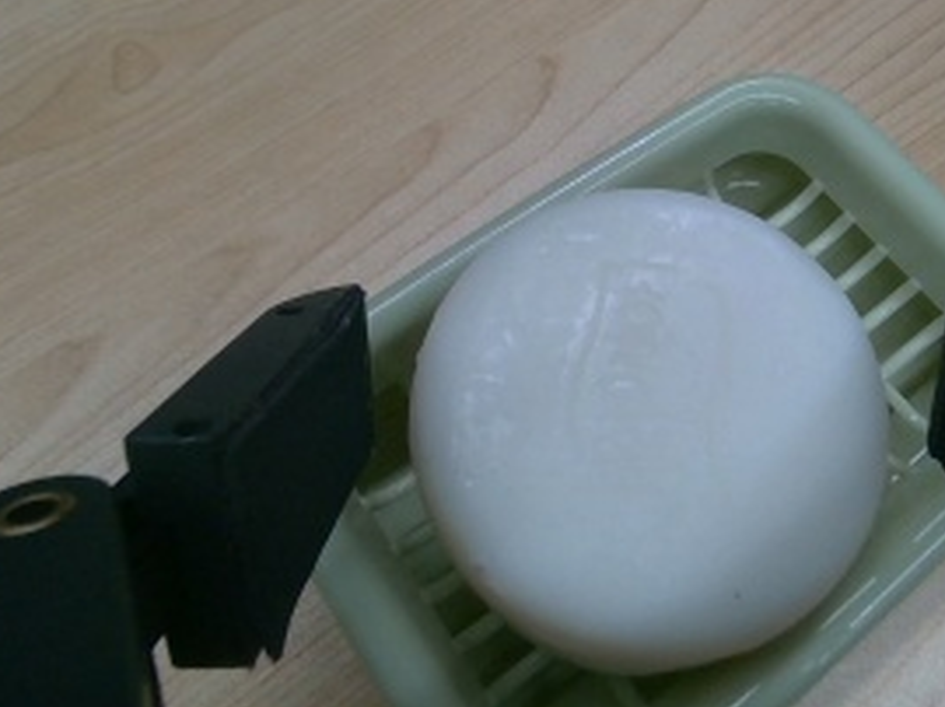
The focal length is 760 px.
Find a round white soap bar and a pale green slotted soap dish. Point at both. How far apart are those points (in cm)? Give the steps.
Round white soap bar: pixel (652, 404), depth ≈ 9.6 cm
Pale green slotted soap dish: pixel (764, 145), depth ≈ 14.8 cm
Gap across the image ≈ 5.0 cm
Depth gap = 14.8 - 9.6 = 5.2 cm
Total distance = √(gap across the image² + depth gap²) = √(5.0² + 5.2²) = 7.2 cm
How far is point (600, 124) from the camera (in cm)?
17.6
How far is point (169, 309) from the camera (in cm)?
15.3
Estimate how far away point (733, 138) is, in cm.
14.5
